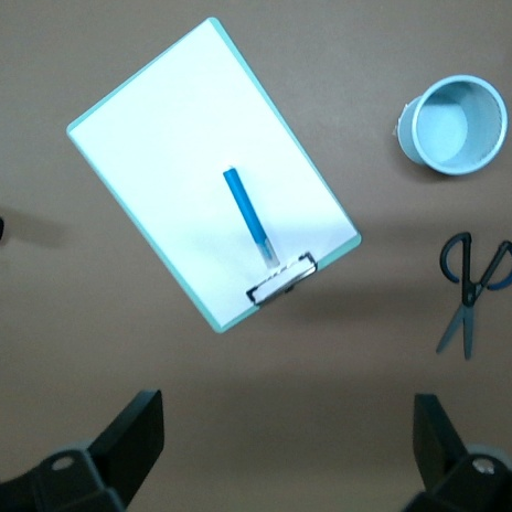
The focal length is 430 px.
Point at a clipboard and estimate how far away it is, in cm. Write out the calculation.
Pixel: (193, 115)
Opposite edges: (139, 72), (285, 290)
Size in the image = √((285 - 139)² + (290 - 72)²) = 262 px
Physical size ≈ 30.8 cm
Depth = focal length × physical size / size in the image = 430 × 30.8 / 262 = 50.5 cm
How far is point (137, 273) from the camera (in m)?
0.54
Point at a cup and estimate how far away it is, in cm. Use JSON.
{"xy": [451, 130], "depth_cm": 49.0}
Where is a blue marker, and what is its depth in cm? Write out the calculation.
Pixel: (233, 180)
Opposite edges: (228, 170), (274, 267)
Size in the image = √((274 - 228)² + (267 - 170)²) = 107 px
Physical size ≈ 13.0 cm
Depth = focal length × physical size / size in the image = 430 × 13.0 / 107 = 52.2 cm
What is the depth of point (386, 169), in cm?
50.6
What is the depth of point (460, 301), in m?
0.54
